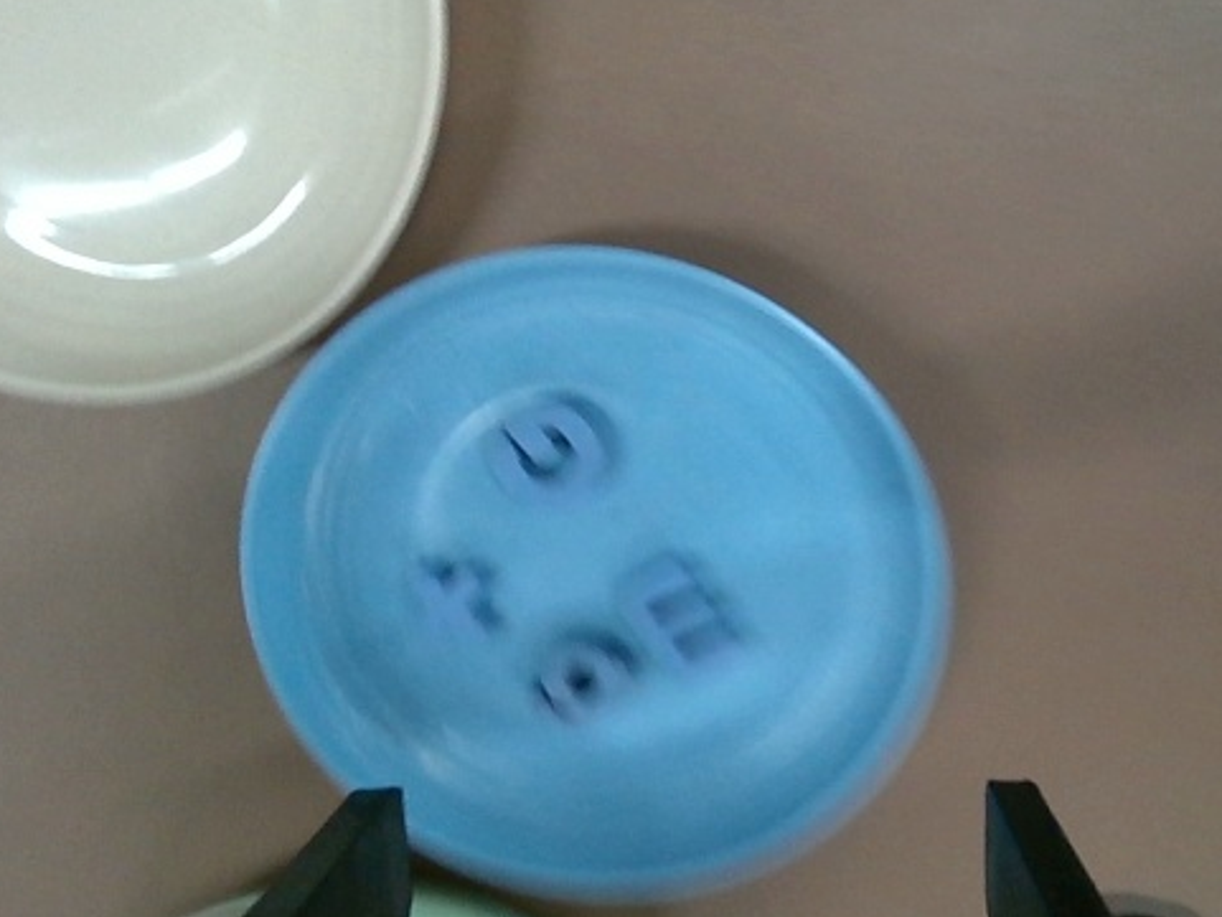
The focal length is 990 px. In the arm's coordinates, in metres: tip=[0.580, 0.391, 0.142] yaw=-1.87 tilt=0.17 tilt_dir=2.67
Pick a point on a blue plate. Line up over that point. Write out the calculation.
Blue plate: at (806, 468)
Where the gripper would land: (732, 513)
Offset right in the image ≈ 0.023 m
Offset up in the image ≈ 0.014 m
Image right, in the arm's axes = (cos(yaw), sin(yaw)) = (cos(-1.87), sin(-1.87)) = (-0.295, -0.956)
Image up, in the arm's axes = (-sin(yaw), cos(yaw)) = (0.956, -0.295)
Move = offset right * image right + offset up * image up = 0.023 * (-0.295, -0.956) + 0.014 * (0.956, -0.295) = (0.007, -0.026) m
Goal = tip + move = (0.580, 0.391) + (0.007, -0.026) = (0.587, 0.365) m
Length of the move = sqrt(0.007^2 + (-0.026)^2) = 0.027 m
Lined up already (within 0.02 m)? 0.027 >= 0.02, so no
